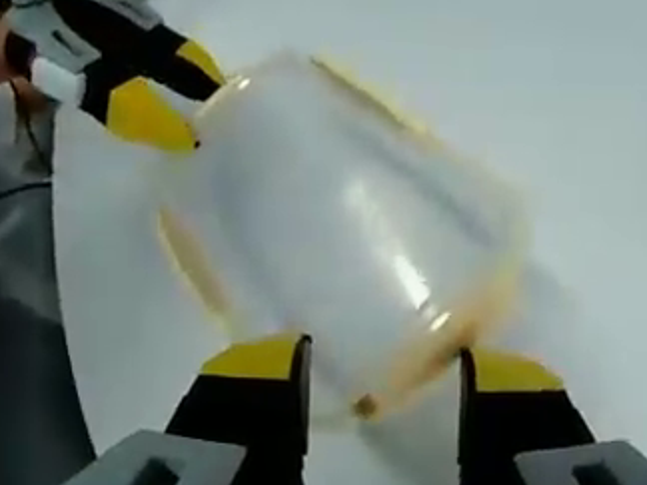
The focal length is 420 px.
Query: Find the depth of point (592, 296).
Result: About 0.166 meters
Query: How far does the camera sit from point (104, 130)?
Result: About 0.440 meters
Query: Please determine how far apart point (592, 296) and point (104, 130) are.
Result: About 0.493 meters
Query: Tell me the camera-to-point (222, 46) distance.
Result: About 0.394 meters
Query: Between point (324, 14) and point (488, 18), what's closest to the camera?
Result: Point (488, 18)
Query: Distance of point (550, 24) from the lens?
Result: About 0.230 meters
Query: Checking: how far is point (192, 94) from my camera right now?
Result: About 0.242 meters
